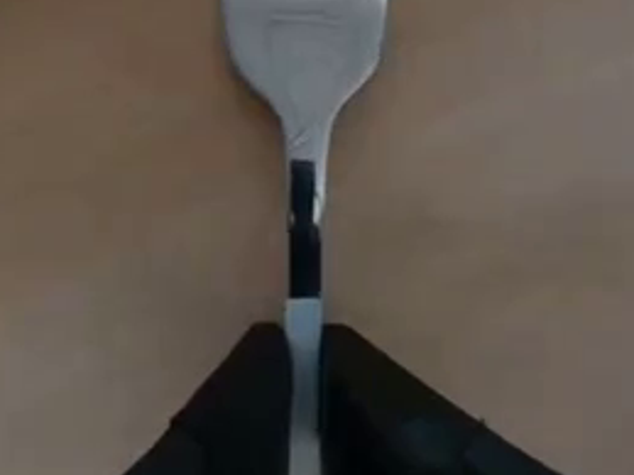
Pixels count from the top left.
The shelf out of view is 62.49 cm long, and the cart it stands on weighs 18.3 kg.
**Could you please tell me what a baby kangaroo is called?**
A baby kangaroo is called a joey.

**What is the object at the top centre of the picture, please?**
It is the wide end of a silvery utensil that looks like a fork or spoon.

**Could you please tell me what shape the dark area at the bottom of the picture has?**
Roughly triangular, narrowing upward

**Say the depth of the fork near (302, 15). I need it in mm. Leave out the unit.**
94

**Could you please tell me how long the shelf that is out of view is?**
62.49 cm

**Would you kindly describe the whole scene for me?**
A silvery utensil, wide at one end, lies upright down the middle of the picture. Dark gripper parts come in from the bottom edge, and the background is a plain brownish surface.

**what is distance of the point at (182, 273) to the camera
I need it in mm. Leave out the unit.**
100

